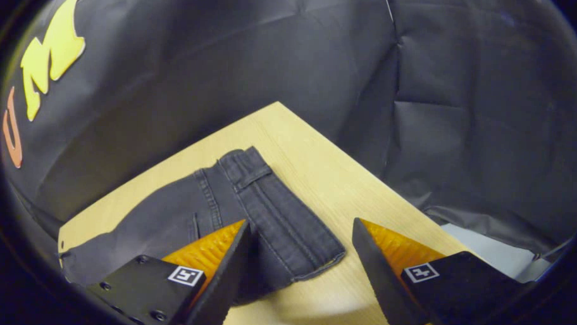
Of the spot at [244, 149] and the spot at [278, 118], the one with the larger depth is the spot at [278, 118].
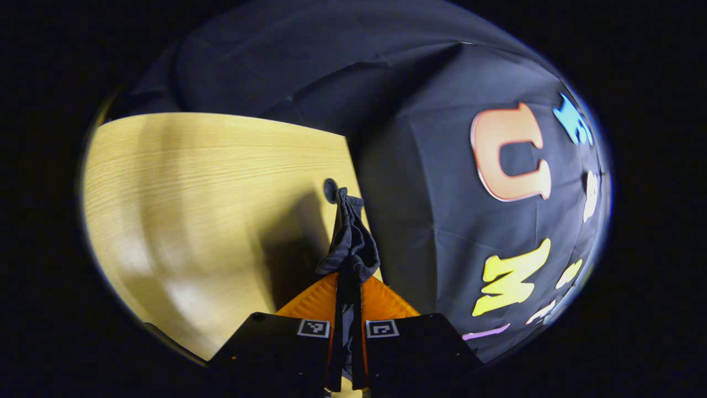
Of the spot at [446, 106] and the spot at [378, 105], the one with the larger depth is the spot at [378, 105].
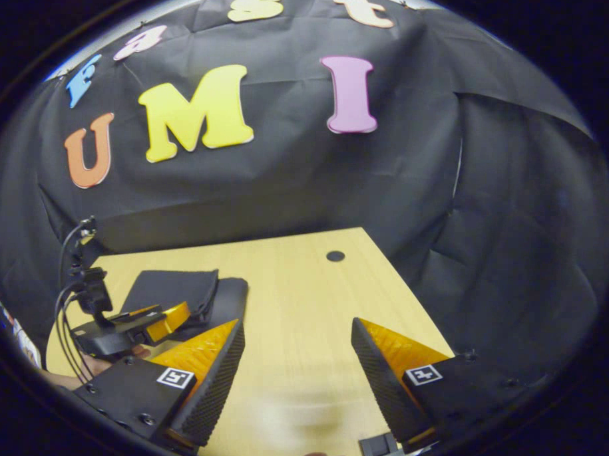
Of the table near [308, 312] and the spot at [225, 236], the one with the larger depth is the spot at [225, 236].
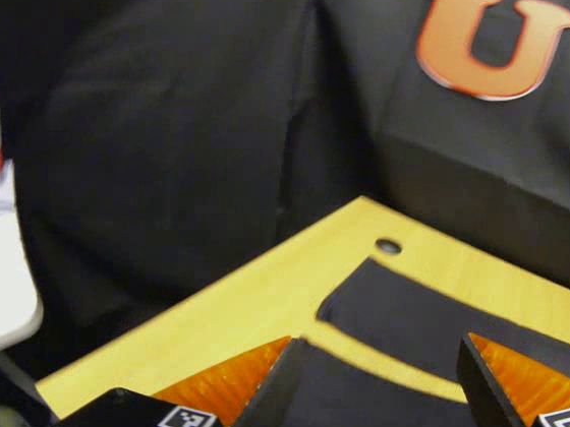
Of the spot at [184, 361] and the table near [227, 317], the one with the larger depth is the table near [227, 317].
